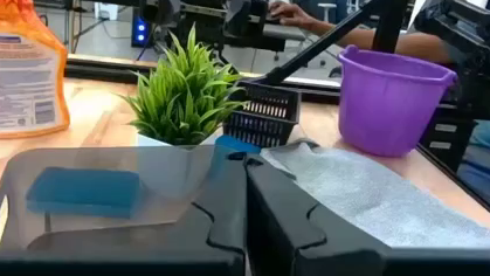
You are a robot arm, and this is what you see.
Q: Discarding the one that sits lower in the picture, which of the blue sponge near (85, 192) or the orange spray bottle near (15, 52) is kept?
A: The orange spray bottle
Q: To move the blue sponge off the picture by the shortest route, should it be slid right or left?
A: Left
